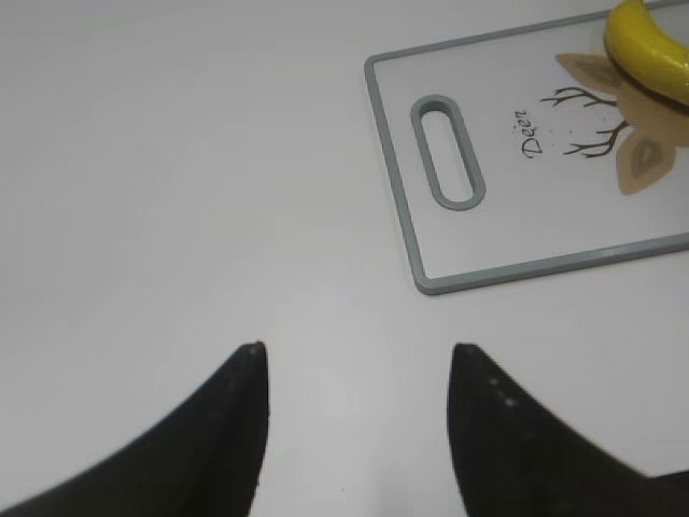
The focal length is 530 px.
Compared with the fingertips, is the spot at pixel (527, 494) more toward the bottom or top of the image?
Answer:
Bottom.
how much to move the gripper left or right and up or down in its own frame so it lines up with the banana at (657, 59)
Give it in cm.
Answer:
Right 22.7cm; up 6.1cm.
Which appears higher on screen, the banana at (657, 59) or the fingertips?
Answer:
The banana at (657, 59).
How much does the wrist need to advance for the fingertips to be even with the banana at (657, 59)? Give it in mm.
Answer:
321mm.
